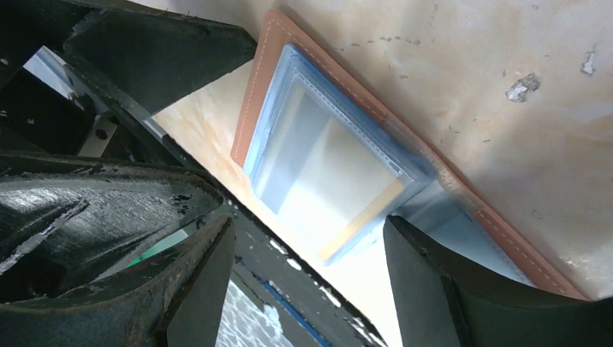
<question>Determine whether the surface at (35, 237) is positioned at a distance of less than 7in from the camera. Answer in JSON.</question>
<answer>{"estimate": true}</answer>
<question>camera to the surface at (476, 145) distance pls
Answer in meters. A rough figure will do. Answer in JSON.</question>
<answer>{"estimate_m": 0.11}</answer>
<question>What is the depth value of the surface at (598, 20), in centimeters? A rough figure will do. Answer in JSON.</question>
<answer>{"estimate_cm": 7}</answer>
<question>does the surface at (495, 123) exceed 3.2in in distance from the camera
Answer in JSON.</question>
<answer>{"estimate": true}</answer>
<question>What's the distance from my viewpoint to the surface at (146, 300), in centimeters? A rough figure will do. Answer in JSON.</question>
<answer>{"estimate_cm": 7}</answer>
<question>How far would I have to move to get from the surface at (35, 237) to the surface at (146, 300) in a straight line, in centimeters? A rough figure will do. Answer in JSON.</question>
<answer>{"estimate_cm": 6}</answer>
